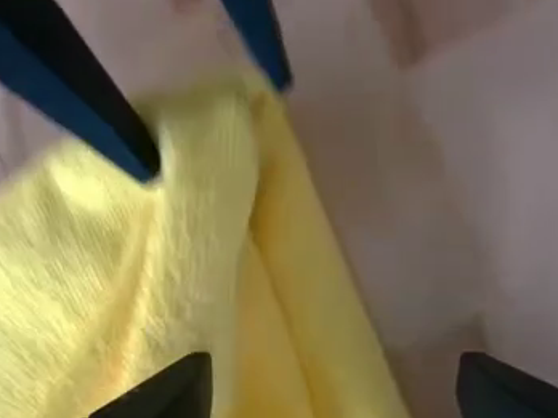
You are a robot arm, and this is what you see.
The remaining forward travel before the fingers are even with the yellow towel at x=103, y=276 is 5 centimetres.
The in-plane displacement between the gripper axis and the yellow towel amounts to 7 centimetres left and 1 centimetre up.
